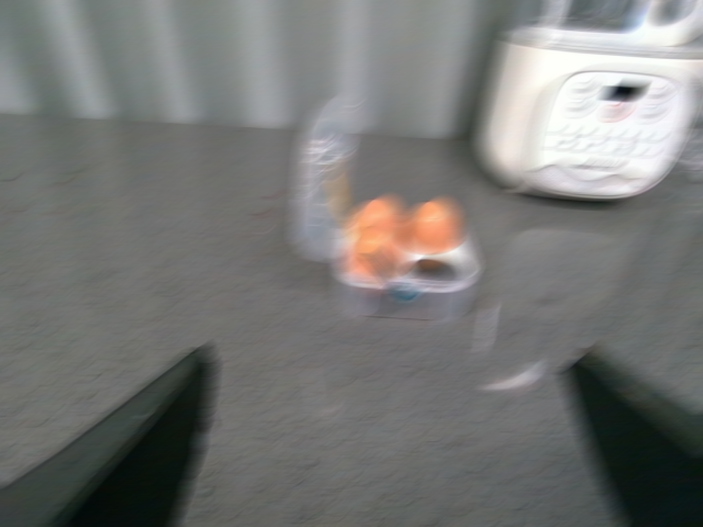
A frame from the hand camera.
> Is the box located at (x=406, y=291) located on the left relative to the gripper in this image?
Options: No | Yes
No
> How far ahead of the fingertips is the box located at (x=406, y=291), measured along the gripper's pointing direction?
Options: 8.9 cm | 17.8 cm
17.8 cm
